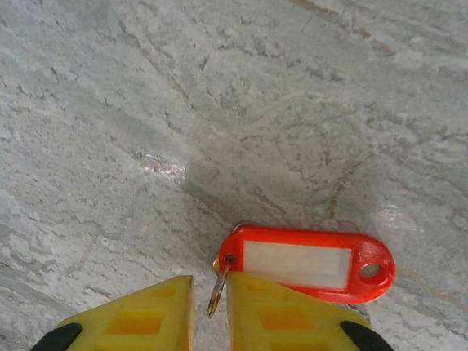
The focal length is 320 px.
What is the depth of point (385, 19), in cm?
6.8
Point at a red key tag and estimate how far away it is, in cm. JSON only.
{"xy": [332, 266], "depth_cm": 9.0}
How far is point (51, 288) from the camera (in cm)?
12.7
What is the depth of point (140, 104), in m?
0.089
